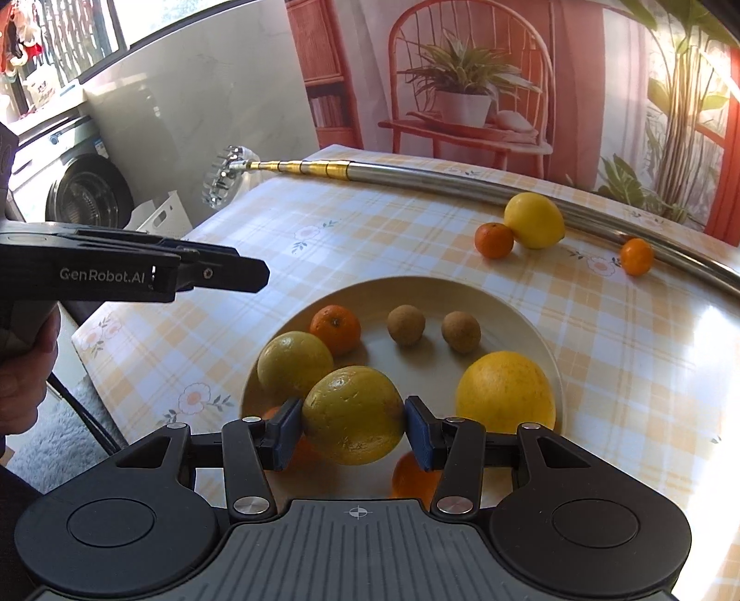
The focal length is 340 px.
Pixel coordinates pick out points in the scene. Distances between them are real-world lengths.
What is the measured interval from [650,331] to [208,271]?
0.33 metres

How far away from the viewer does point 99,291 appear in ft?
0.32

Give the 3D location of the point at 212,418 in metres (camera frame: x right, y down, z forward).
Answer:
(-0.108, 0.071, 0.240)

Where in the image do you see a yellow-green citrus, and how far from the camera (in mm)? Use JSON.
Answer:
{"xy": [354, 414], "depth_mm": 119}

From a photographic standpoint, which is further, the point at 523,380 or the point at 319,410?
the point at 523,380

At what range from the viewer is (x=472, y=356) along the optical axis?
0.757 ft

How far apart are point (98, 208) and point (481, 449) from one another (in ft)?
5.37

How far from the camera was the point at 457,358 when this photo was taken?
23.3 centimetres

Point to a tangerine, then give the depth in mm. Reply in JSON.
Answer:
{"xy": [336, 326], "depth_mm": 236}

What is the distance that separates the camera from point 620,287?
0.26 meters

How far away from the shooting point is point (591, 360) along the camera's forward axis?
0.703 feet

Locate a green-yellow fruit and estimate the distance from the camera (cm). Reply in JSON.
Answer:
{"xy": [294, 363], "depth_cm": 20.2}

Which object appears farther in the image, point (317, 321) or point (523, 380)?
point (317, 321)

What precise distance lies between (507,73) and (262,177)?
1.872ft

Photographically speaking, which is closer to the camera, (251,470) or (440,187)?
(251,470)

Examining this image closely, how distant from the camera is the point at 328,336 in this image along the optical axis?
236 mm

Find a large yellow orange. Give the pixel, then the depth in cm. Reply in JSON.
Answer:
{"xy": [504, 393], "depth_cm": 15.3}

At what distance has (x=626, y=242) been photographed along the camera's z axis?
0.910 feet

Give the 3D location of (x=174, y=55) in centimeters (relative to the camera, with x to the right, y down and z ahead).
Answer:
(-70.5, -104.9, 90.7)

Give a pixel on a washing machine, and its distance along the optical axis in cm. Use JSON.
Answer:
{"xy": [88, 194], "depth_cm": 107.8}

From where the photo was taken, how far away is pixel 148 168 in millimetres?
1198

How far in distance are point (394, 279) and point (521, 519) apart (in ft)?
0.74

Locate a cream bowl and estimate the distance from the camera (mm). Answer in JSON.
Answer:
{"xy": [509, 319], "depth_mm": 224}
